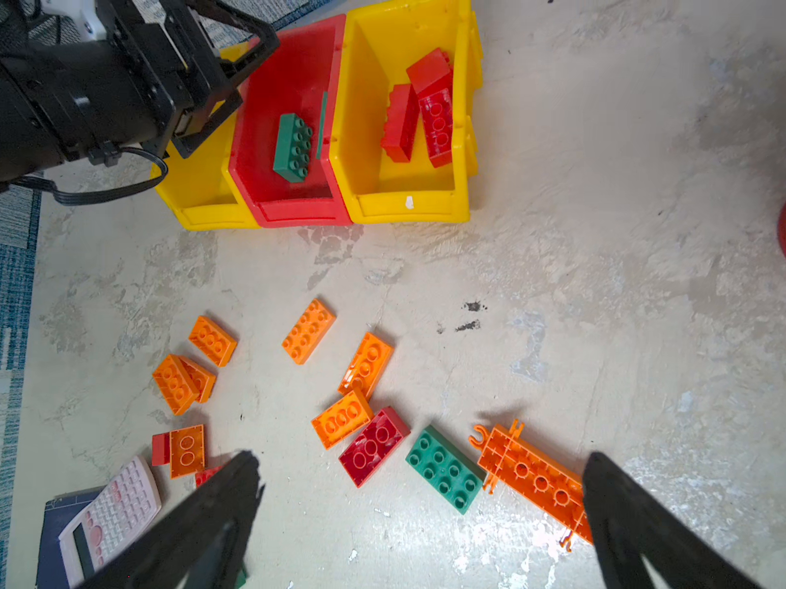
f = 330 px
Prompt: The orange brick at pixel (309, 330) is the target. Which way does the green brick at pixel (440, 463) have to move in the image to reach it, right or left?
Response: left

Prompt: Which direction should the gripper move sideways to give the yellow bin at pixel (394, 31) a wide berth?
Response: right

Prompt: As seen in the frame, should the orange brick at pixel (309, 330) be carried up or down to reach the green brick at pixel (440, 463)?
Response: down

